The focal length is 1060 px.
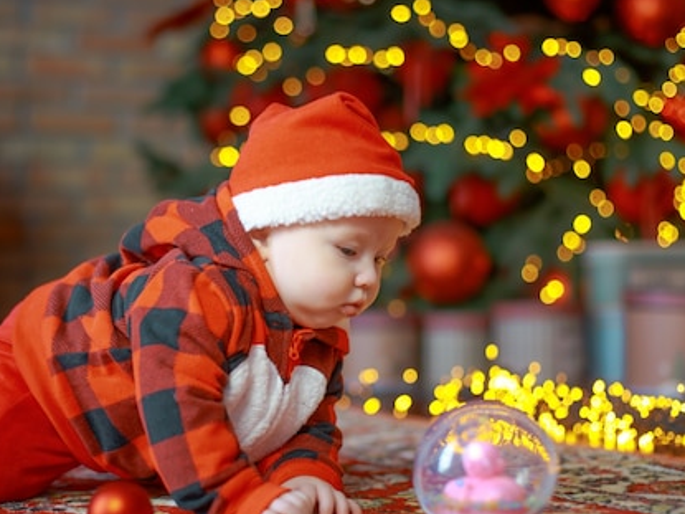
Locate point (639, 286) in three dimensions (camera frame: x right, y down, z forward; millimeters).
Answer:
(658, 66, 2389)

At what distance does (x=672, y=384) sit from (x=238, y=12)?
1358 mm

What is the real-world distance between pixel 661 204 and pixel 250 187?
5.60ft

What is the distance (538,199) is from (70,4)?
1600mm

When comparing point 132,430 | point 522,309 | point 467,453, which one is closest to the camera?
point 467,453

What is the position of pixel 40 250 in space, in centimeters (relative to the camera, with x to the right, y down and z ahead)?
(-92, -2, 319)

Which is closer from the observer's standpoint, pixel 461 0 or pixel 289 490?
pixel 289 490

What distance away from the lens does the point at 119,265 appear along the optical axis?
1187 millimetres

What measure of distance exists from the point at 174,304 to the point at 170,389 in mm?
81

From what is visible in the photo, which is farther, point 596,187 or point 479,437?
point 596,187

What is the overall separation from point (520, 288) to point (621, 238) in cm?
25

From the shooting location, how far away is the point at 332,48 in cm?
249

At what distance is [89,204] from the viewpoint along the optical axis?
3.25 meters

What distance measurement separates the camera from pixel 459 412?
93 centimetres

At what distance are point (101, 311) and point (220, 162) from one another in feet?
4.94

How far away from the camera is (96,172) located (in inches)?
128

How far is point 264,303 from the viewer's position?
1040mm

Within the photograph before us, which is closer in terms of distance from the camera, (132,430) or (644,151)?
(132,430)

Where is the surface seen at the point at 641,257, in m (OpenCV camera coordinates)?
(0.66, 0.00, 2.39)

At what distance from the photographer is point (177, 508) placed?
1.06 m

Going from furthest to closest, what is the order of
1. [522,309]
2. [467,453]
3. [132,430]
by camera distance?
[522,309] > [132,430] > [467,453]

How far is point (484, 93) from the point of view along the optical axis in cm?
239

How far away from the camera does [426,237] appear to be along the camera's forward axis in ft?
7.97
